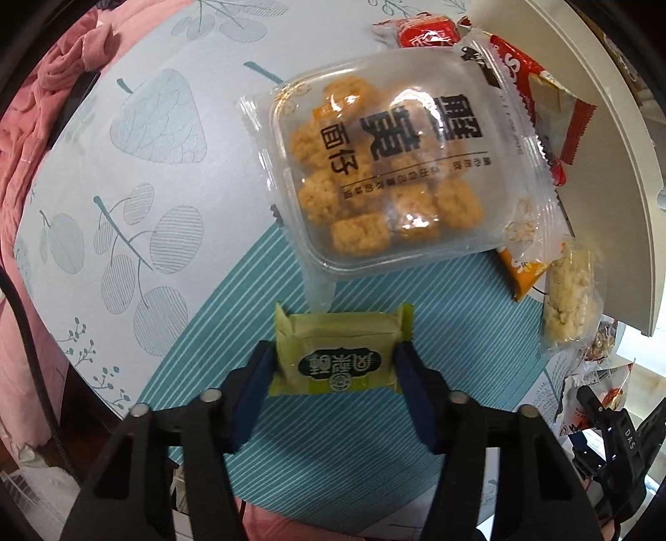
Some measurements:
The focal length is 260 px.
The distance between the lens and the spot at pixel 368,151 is 7.6 cm.
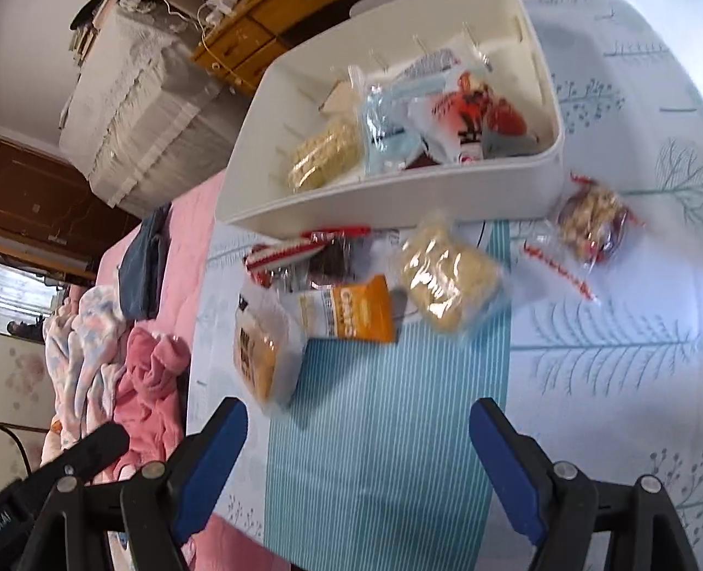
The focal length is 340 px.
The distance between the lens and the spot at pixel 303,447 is 29.2 cm.
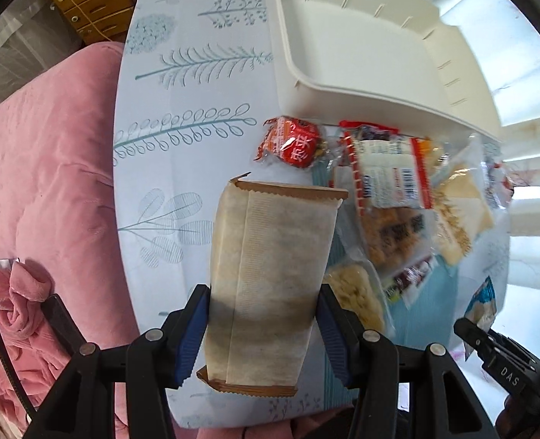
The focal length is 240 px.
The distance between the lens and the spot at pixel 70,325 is 31.1 cm.
